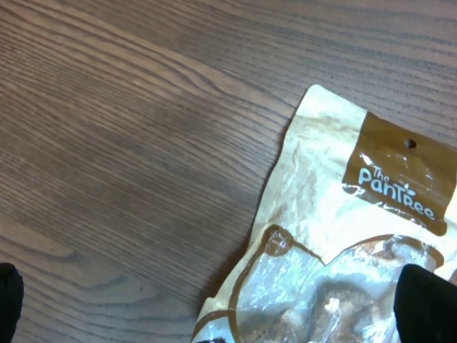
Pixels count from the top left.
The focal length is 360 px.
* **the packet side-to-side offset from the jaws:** Right by 11.0 cm
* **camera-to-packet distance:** 21.8 cm
